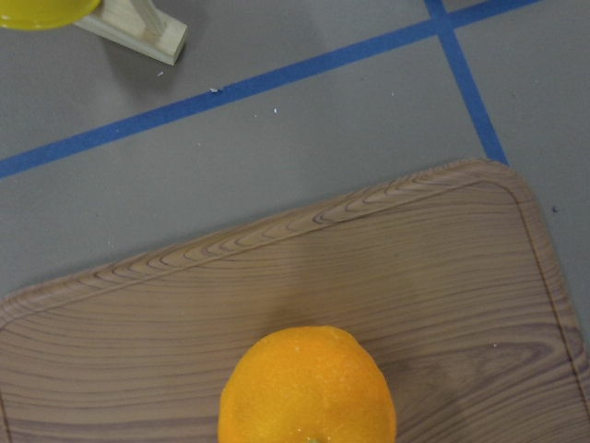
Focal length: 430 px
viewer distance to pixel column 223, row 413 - 165mm
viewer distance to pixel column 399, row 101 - 236mm
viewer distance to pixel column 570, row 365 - 216mm
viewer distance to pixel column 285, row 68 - 236mm
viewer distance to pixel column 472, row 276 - 216mm
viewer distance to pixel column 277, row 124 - 233mm
